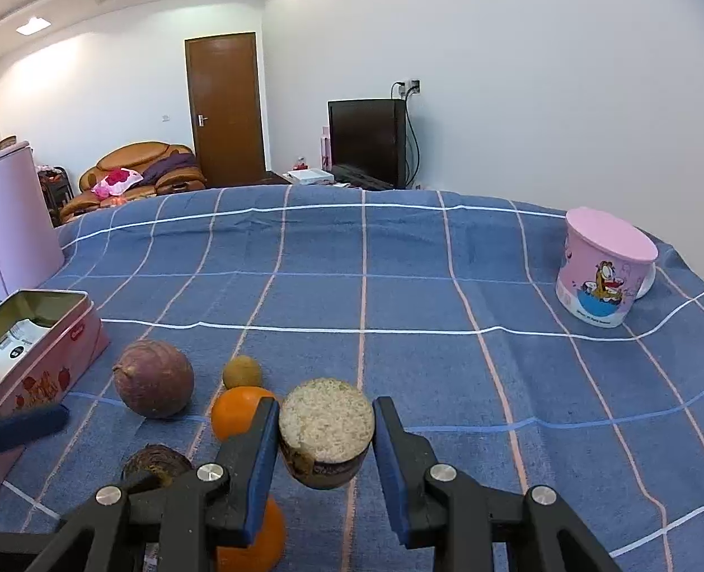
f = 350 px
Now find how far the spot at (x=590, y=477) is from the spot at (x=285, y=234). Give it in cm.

34.9 cm

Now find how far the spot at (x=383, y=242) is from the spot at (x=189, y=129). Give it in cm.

415.5 cm

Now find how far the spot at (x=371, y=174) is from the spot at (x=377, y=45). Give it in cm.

78.9 cm

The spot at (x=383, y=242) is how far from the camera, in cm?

35.6 cm

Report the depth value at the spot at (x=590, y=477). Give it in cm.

13.5 cm

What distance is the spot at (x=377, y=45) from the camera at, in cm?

158.9 cm

